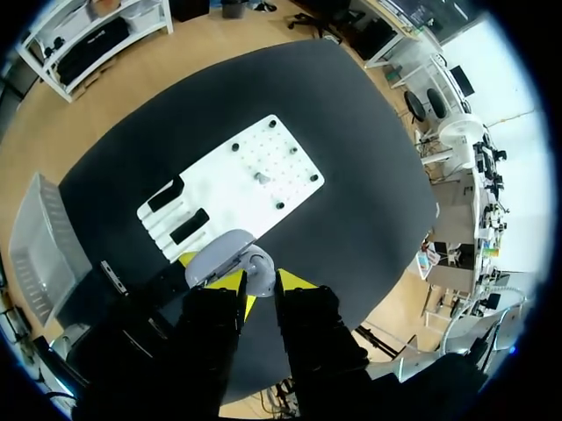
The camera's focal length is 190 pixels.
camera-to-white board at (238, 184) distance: 29.3 centimetres.
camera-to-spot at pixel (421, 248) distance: 105.8 centimetres.
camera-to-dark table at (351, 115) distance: 36.6 centimetres.
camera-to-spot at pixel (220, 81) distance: 30.1 centimetres.
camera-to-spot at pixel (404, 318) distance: 119.6 centimetres.
